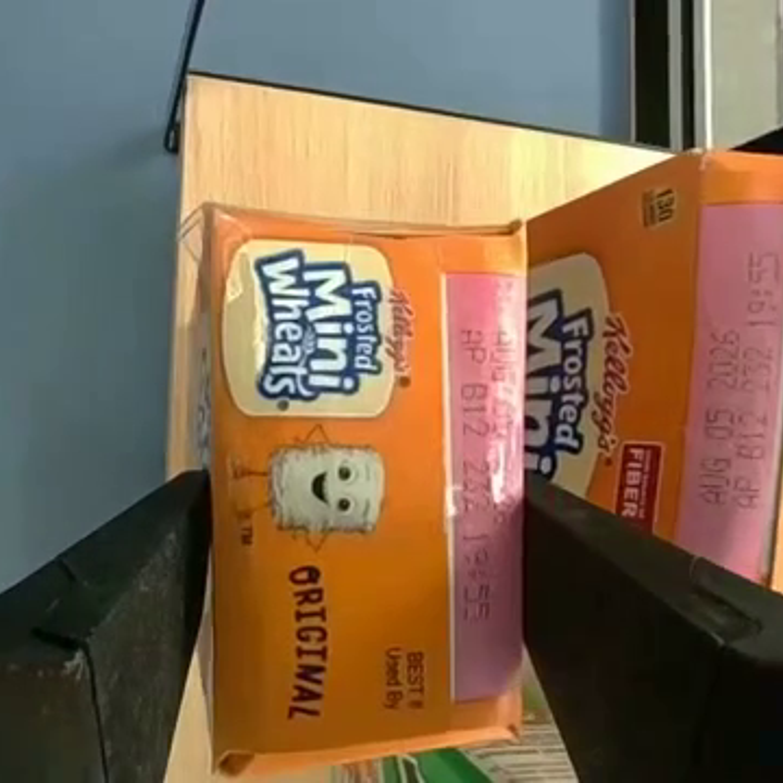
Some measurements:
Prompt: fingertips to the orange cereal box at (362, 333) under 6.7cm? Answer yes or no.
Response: yes

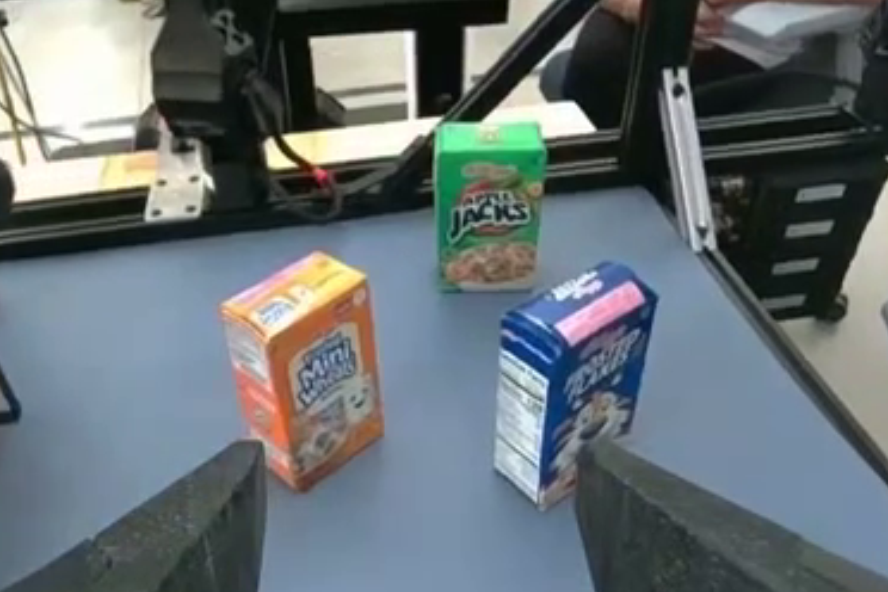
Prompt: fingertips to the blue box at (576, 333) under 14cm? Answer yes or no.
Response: no

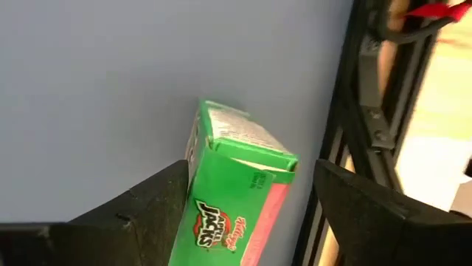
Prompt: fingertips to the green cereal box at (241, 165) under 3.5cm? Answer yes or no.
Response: yes

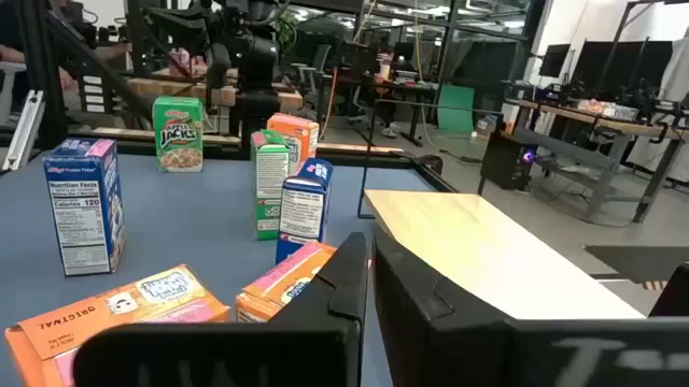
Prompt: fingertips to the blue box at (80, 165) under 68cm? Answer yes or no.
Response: yes

